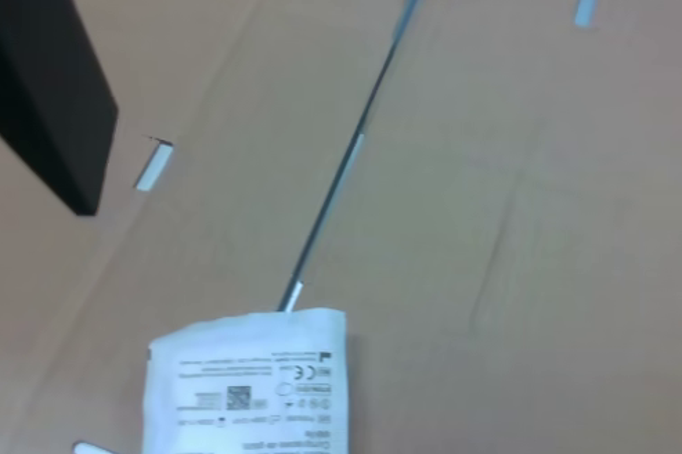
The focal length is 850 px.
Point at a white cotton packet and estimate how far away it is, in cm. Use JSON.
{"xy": [245, 400], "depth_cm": 29.4}
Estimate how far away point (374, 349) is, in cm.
33.2
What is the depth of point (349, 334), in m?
0.34
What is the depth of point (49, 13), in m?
0.10
